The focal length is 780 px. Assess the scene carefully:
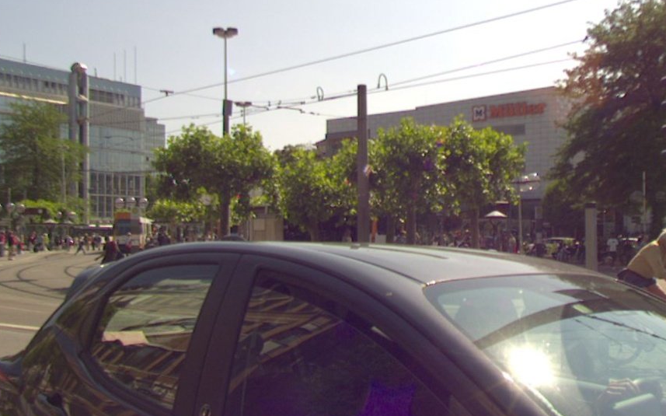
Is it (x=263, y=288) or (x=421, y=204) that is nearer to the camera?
(x=421, y=204)

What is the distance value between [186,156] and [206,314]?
12744mm

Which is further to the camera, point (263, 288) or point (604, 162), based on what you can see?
point (604, 162)

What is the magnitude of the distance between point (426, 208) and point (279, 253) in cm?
998

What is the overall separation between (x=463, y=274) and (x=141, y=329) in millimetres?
19454

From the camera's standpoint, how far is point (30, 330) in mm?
13076

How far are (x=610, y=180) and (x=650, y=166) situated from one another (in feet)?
9.90

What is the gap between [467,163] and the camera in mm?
23547

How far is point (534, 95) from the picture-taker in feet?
251

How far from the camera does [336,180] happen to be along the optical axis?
26.5 metres

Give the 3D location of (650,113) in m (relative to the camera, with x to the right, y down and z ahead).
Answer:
(16.94, -4.93, 40.40)

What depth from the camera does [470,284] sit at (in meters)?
24.8

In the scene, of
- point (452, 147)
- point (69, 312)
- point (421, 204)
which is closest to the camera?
point (69, 312)

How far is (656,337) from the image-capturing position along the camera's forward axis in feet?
26.5

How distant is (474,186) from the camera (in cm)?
2456

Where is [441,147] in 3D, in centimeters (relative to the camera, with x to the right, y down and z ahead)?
(319, -172, 2247)

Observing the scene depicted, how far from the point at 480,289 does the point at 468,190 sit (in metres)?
3.72

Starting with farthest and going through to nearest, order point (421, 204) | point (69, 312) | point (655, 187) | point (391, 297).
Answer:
point (655, 187)
point (421, 204)
point (391, 297)
point (69, 312)

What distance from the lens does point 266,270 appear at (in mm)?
30945

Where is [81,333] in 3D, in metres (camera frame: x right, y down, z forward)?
(-4.00, 1.96, 12.67)

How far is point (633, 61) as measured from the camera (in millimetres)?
41899

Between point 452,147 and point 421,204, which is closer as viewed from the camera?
point 421,204

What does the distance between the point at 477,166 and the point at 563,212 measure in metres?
46.6
